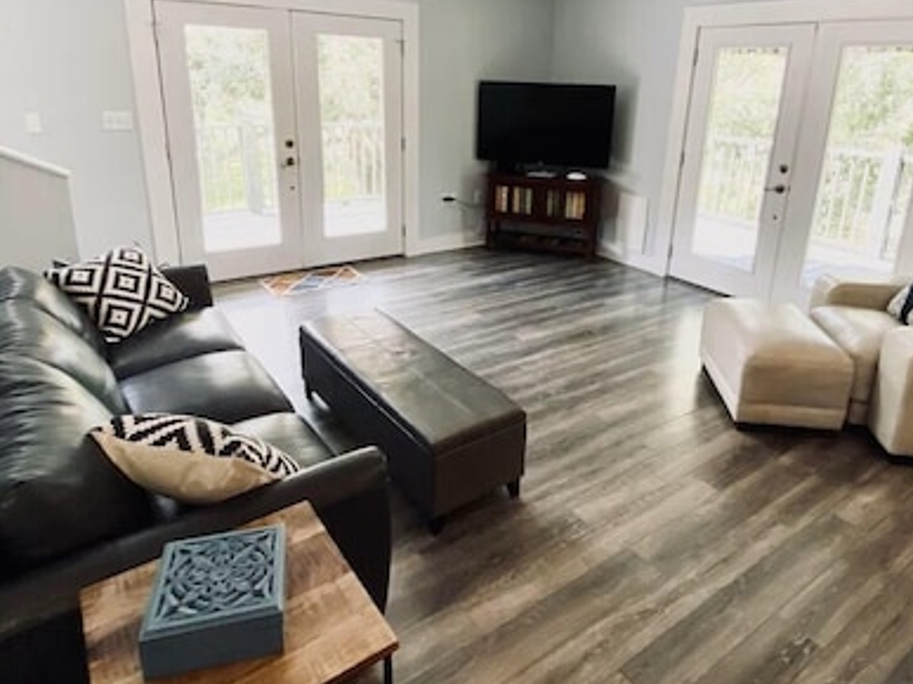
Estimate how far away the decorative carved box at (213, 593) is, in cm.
103.3
